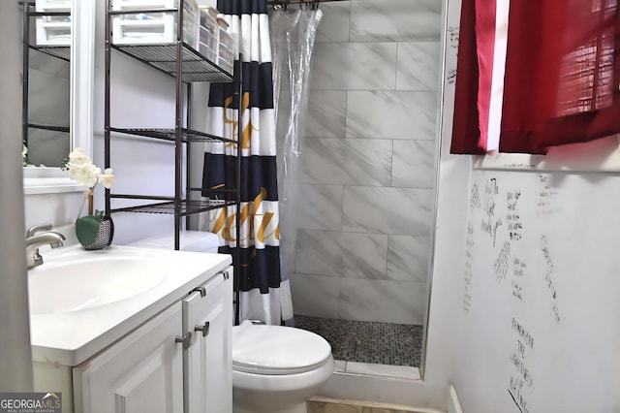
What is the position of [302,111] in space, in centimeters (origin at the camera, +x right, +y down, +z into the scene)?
(-4, -55, 217)

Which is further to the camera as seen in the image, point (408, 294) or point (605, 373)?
point (408, 294)

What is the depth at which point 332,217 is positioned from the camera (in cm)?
254

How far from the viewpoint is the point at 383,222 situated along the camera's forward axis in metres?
2.49

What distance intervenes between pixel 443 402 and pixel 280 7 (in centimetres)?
223

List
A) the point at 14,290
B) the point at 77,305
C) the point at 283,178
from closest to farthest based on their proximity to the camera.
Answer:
the point at 14,290
the point at 77,305
the point at 283,178

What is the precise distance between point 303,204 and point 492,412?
65.3 inches

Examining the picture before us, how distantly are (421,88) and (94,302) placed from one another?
2.14 meters

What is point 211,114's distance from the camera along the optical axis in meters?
1.92

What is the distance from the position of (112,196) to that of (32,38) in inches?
21.6

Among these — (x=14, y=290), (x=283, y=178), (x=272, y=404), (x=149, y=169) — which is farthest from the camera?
(x=283, y=178)

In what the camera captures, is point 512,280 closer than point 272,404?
Yes

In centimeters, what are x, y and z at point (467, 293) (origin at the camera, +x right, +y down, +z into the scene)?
(67, 37, 159)

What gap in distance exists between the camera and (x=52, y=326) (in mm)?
633

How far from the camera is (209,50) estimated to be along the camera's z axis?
5.07 ft

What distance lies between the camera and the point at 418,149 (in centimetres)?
242

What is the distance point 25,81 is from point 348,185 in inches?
71.1

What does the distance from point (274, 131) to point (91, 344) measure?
4.86 ft

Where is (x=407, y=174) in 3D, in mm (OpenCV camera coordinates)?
(636, -206, 2441)

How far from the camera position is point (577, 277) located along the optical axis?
726mm

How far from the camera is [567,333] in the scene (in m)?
0.75

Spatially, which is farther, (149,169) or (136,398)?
(149,169)

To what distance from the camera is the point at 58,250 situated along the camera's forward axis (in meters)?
1.15
